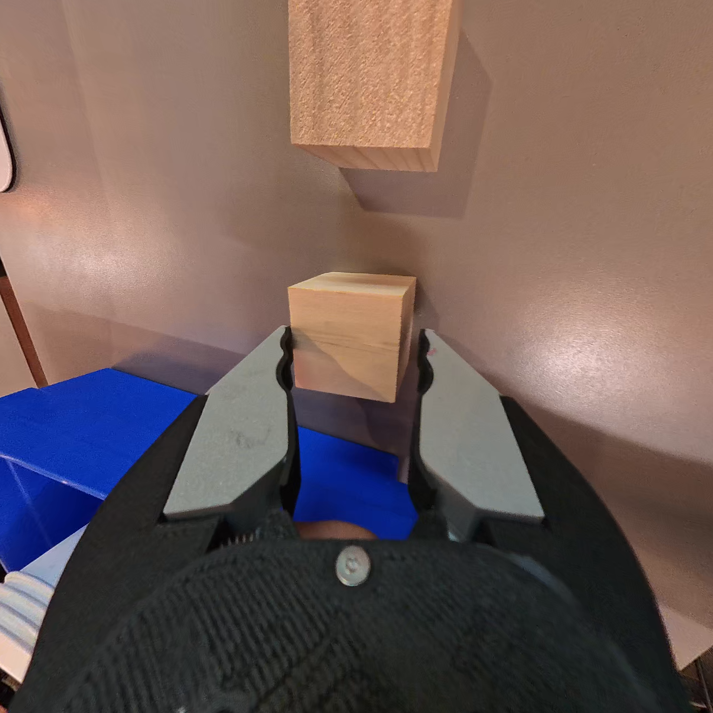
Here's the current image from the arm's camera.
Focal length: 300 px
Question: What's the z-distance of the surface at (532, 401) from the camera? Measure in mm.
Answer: That's 170 millimeters.

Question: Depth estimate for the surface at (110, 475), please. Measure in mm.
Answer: About 153 millimeters.

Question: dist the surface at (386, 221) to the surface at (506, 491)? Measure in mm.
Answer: roughly 136 millimeters

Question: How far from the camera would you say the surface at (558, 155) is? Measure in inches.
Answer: I'd estimate 5.0 inches.

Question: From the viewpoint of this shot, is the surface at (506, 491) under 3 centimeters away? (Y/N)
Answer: N.

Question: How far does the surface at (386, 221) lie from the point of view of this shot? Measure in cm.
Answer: It's 15.6 centimeters away.

